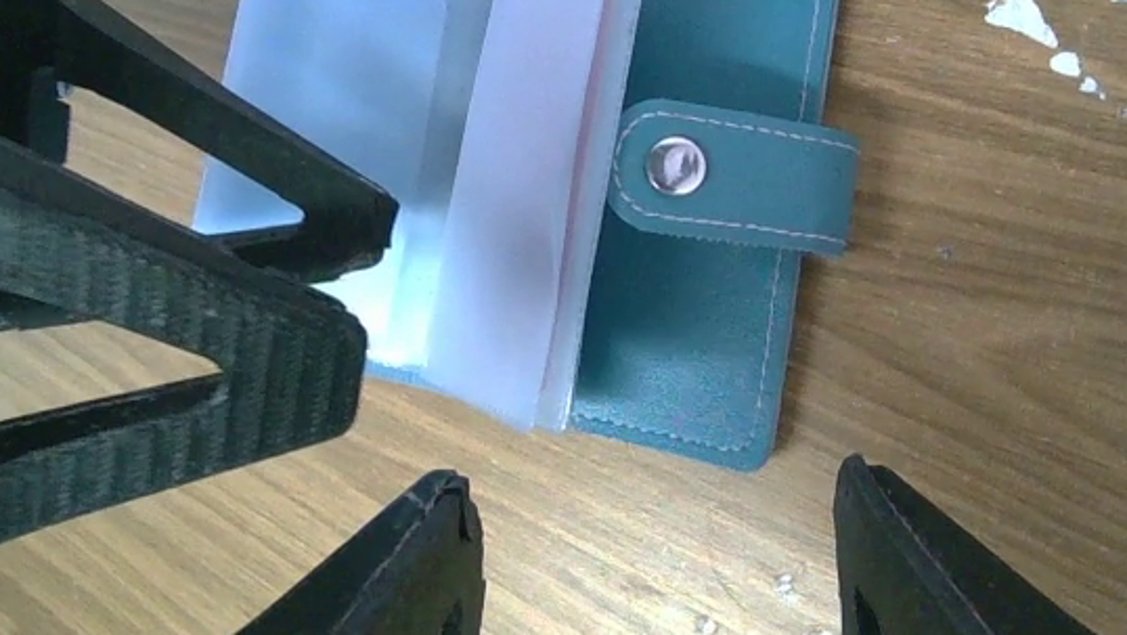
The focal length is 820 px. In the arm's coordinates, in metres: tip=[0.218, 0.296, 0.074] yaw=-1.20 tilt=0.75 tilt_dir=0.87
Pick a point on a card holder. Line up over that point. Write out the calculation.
Card holder: at (560, 294)
Where the gripper would land: (796, 468)
Gap right in the picture ~ -0.026 m
Gap up in the picture ~ 0.029 m
Picture right, in the arm's axes = (cos(yaw), sin(yaw)) = (cos(-1.20), sin(-1.20)) = (0.362, -0.932)
Picture up, in the arm's axes = (-sin(yaw), cos(yaw)) = (0.932, 0.362)
Move = gap right * picture right + gap up * picture up = -0.026 * (0.362, -0.932) + 0.029 * (0.932, 0.362) = (0.018, 0.035) m
Goal = tip + move = (0.218, 0.296) + (0.018, 0.035) = (0.236, 0.331) m
Length of the move = sqrt(0.018**2 + 0.035**2) = 0.039 m
Lined up to begin with (within 0.02 m)? 0.039 >= 0.02, so no
